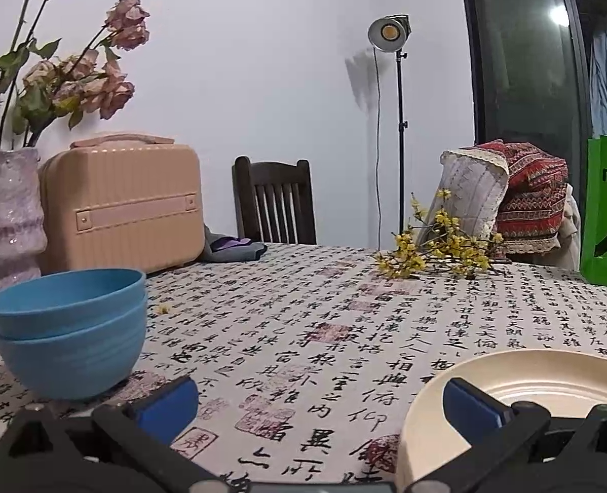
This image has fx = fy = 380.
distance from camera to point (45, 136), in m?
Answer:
~0.58 m.
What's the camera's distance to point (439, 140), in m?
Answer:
~1.86 m.
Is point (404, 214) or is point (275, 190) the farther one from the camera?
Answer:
Point (404, 214).
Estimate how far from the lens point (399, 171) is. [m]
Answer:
~1.88 m.
